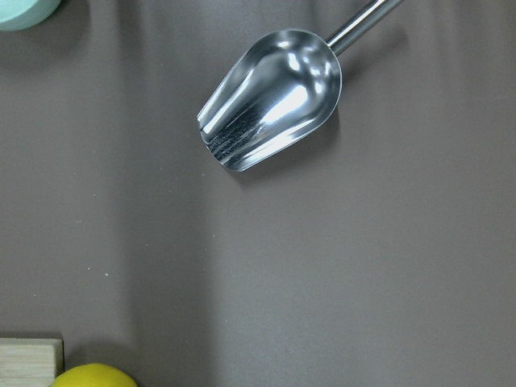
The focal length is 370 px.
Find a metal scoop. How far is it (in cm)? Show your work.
Pixel: (271, 100)
Edges: (267, 35), (335, 108)
Size in pixels = √((335 - 267)² + (108 - 35)²) = 100 px
Physical size ≈ 9.0 cm
Distance from the camera = focal length × physical size / size in pixels = 370 × 9.0 / 100 = 33.3 cm
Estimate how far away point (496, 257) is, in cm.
36.6
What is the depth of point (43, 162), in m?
0.39
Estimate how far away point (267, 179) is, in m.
0.38
